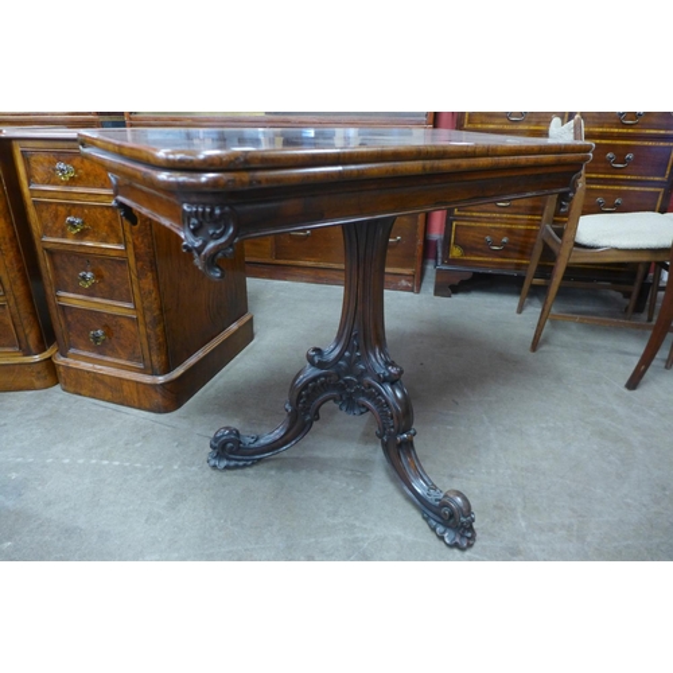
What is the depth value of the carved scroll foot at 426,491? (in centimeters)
139 cm
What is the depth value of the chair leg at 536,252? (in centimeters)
220 cm
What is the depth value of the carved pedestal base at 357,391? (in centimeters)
142 cm
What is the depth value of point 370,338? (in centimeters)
139 cm
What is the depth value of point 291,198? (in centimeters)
101 cm
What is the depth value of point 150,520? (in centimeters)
139 cm
